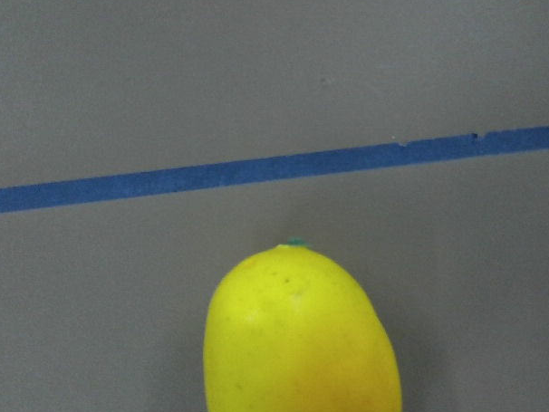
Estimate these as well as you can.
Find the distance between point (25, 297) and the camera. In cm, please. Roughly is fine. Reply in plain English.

Seen from the camera, point (25, 297) lies at a depth of 17 centimetres.

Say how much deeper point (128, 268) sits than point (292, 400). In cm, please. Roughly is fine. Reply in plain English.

The range offset of point (128, 268) beyond point (292, 400) is 5 centimetres.

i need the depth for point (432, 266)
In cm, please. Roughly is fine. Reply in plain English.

The depth of point (432, 266) is 17 centimetres.

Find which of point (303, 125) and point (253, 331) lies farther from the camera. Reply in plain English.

Between point (303, 125) and point (253, 331), the more distant from the lens is point (303, 125).

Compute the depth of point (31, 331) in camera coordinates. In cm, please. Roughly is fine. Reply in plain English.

Seen from the camera, point (31, 331) lies at a depth of 17 centimetres.

